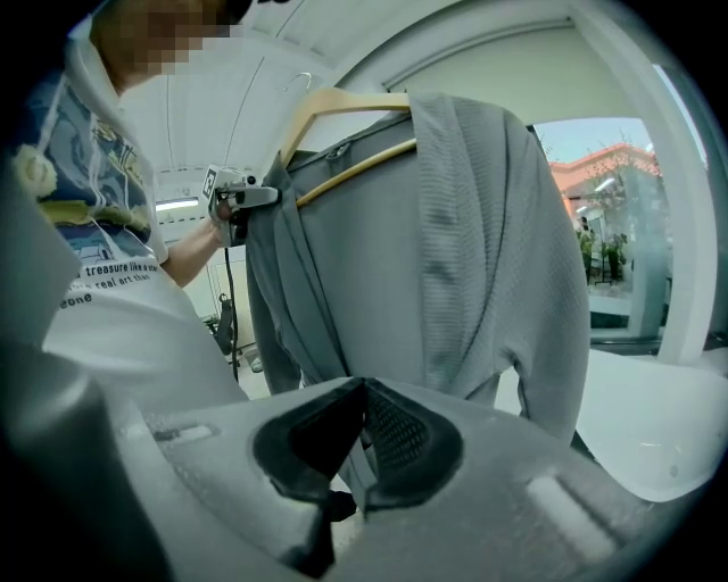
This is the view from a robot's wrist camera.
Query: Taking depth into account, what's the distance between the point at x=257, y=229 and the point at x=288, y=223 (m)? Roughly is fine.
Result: 0.08 m
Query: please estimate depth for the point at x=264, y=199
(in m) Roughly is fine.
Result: 0.22 m
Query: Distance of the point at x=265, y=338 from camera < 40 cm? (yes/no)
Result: yes
